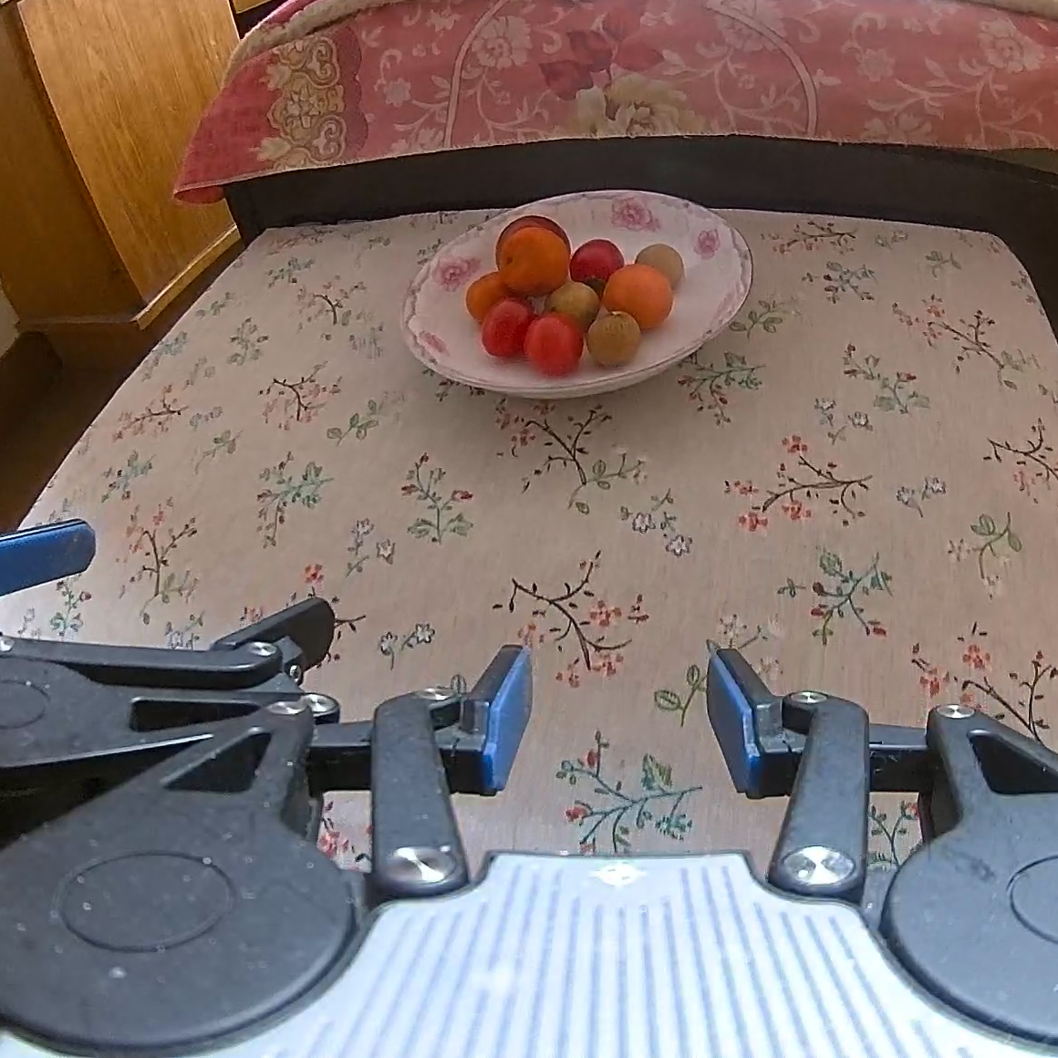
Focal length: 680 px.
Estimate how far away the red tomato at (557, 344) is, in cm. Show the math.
Actual span ~ 2.8 cm
Edges: (524, 344), (583, 344)
Span in pixels = 583 - 524 = 59 px
Depth = focal length * actual span / span in pixels = 680 * 2.8 / 59 = 32.3 cm
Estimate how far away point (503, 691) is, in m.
0.108
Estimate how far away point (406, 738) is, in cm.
8.2
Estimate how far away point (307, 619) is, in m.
0.167
